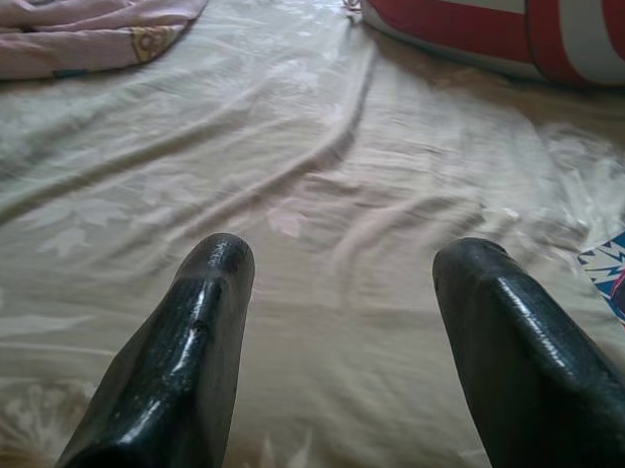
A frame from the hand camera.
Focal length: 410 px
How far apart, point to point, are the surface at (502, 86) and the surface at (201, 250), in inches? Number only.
29.3

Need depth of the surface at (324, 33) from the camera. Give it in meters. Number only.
0.717

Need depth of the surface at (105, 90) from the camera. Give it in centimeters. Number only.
46.9

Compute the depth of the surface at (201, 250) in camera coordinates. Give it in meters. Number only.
0.093

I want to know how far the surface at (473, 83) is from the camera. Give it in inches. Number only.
27.1

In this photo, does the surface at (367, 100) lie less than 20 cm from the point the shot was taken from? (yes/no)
no

